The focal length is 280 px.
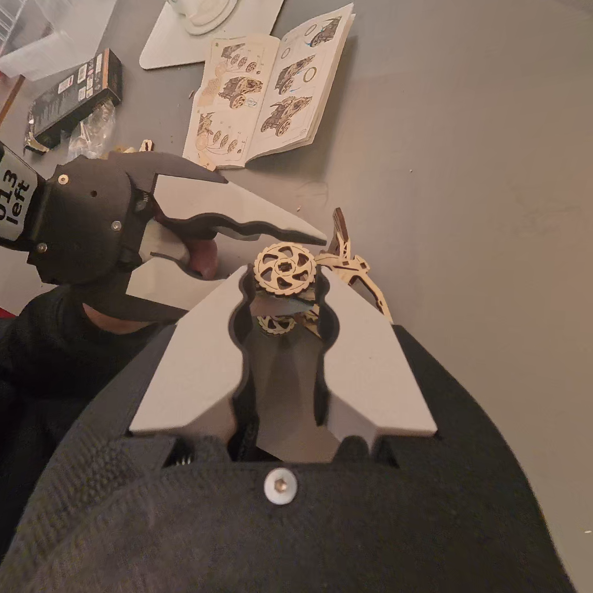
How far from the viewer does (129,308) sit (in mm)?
147

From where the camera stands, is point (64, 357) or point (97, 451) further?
point (64, 357)

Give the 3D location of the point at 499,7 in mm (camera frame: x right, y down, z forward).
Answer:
(169, -242, 240)

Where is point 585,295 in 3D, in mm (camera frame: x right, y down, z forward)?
(172, 0, 174)

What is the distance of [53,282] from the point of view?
14.8cm

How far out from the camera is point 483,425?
2.60 inches

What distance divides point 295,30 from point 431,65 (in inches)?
6.08

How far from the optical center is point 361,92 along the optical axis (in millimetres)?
264

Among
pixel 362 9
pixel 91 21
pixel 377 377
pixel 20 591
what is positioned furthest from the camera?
pixel 91 21

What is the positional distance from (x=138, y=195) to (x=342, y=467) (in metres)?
0.168

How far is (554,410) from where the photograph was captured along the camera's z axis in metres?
0.165

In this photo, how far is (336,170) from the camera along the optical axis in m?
0.252

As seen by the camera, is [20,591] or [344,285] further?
[344,285]

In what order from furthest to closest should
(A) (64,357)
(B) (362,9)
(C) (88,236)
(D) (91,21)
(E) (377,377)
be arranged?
(D) (91,21) > (B) (362,9) > (A) (64,357) > (C) (88,236) > (E) (377,377)

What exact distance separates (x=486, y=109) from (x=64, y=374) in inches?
16.08

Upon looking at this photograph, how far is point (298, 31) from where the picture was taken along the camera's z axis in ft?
0.968

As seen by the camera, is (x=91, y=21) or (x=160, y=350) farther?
(x=91, y=21)

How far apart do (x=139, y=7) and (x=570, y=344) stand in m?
0.728

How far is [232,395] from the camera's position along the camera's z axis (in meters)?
0.069

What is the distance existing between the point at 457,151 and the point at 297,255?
0.173 m

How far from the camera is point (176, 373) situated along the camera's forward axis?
2.91 inches

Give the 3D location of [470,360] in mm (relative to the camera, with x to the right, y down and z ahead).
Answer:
(111, 42, 184)

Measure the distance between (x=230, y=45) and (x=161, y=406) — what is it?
1.341 ft
